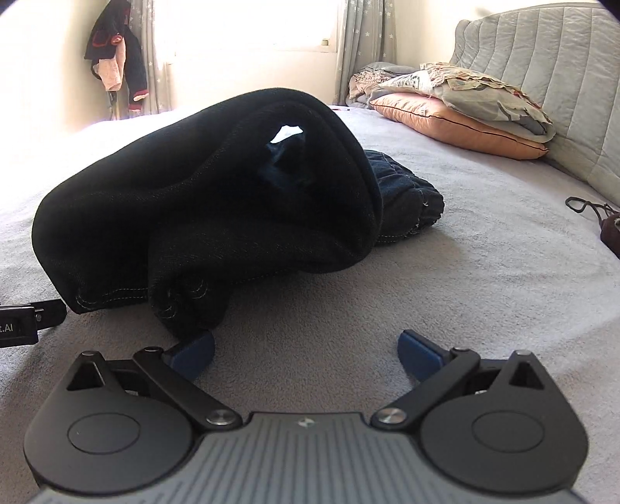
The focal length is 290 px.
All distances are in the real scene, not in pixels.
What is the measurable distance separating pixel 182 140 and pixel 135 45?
8.756ft

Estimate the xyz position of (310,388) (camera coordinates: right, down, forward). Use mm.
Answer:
(2, 57, 126)

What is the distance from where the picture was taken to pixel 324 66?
6.568ft

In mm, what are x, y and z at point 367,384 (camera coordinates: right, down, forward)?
(29, 57, 127)

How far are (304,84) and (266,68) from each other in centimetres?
35.3

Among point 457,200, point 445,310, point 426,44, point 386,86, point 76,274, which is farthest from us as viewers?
point 426,44

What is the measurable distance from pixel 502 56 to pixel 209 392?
1.404 m

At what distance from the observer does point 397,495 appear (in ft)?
0.116

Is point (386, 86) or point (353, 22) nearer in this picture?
point (386, 86)

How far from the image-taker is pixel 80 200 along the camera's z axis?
0.111 m

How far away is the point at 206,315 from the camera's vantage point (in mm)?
143

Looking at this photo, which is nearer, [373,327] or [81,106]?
[373,327]

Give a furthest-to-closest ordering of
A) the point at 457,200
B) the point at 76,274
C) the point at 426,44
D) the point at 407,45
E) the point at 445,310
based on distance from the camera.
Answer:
1. the point at 407,45
2. the point at 426,44
3. the point at 457,200
4. the point at 445,310
5. the point at 76,274

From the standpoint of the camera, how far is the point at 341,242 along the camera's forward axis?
0.505ft

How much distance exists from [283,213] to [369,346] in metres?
0.082

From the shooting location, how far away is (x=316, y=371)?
13.3 centimetres

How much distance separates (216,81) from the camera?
206.2 centimetres

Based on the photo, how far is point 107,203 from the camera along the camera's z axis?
0.114 m

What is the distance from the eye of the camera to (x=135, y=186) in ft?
0.385

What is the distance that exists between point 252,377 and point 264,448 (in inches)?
3.35

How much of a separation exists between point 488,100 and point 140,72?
8.158 ft

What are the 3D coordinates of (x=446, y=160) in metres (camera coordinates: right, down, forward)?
(0.264, -0.196, 0.476)

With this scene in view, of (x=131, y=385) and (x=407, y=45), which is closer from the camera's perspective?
(x=131, y=385)
